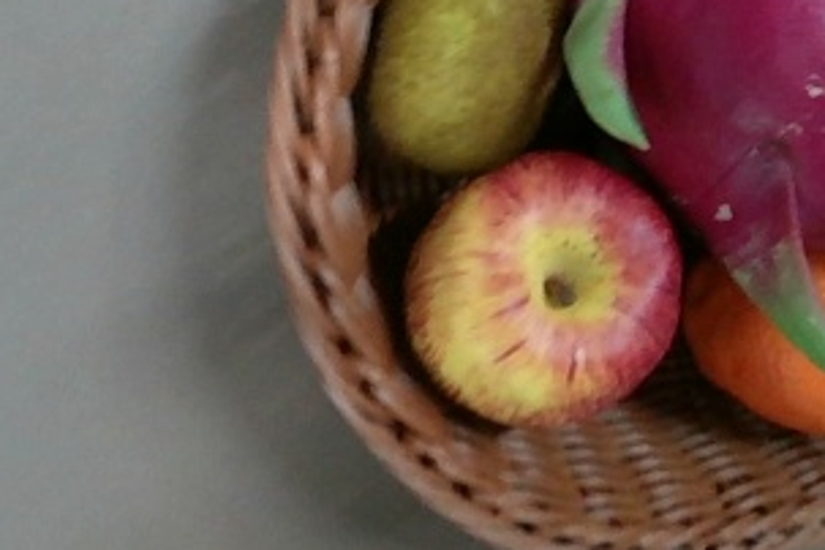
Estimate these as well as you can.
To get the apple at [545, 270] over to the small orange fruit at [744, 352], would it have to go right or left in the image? right
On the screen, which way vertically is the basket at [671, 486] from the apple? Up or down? down
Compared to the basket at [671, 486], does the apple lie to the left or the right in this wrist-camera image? left
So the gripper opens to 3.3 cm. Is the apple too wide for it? Yes
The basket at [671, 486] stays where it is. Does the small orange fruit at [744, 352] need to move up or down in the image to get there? down
